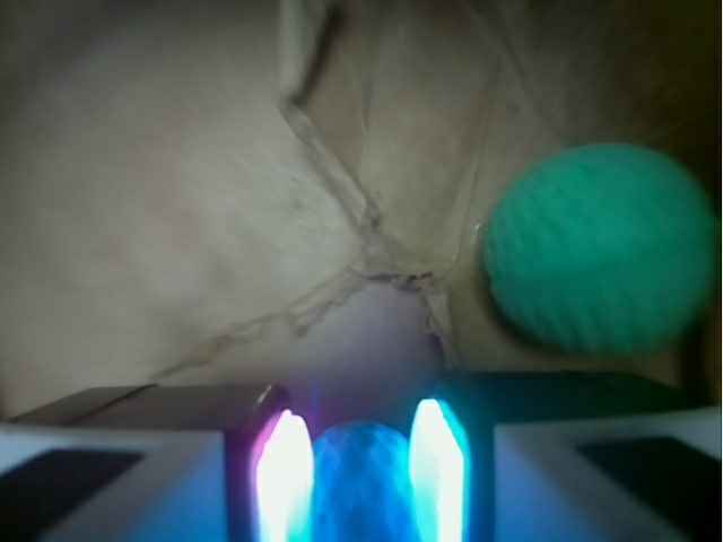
camera to point (443, 172) distance pls
I need it in cm. Answer in JSON.
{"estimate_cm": 8.3}
What distance is point (343, 367) from the camera at? I need it in cm. Answer in JSON.
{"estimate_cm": 8.6}
Depth to point (543, 202), please. I need it in cm. Answer in JSON.
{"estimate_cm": 6.4}
